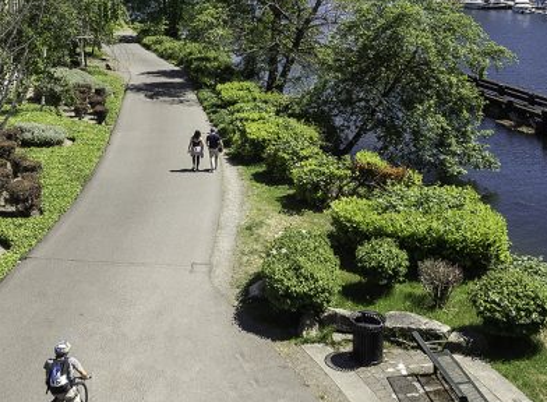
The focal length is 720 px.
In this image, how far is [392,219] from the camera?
18217 mm

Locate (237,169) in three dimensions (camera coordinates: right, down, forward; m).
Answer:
(-1.38, -1.21, 27.77)

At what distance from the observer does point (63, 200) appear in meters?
22.2

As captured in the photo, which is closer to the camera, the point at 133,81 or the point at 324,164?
the point at 324,164

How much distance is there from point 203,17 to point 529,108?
20313mm

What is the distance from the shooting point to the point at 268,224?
2113 cm

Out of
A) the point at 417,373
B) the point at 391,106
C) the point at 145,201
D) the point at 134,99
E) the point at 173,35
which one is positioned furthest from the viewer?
the point at 173,35

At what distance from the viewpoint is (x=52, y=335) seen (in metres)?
13.9

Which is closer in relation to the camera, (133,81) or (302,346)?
(302,346)

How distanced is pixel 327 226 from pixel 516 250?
21.4 ft

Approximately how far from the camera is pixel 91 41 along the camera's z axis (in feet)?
150

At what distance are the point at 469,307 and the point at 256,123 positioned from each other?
51.9 ft

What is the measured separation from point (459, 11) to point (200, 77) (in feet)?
62.1

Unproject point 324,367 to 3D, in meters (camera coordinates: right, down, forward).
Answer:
(0.89, 2.98, 13.35)

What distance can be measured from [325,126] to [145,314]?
61.3ft

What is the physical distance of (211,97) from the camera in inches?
1574

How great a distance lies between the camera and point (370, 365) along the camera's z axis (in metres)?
13.5

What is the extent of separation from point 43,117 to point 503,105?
95.8ft

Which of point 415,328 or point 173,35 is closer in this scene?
point 415,328

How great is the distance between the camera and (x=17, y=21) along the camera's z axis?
796 inches

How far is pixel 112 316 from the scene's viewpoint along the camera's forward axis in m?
14.8

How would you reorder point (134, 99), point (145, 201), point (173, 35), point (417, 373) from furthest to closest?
point (173, 35) > point (134, 99) > point (145, 201) > point (417, 373)

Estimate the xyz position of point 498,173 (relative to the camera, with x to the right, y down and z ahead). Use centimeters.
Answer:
(1024, -129, 3453)
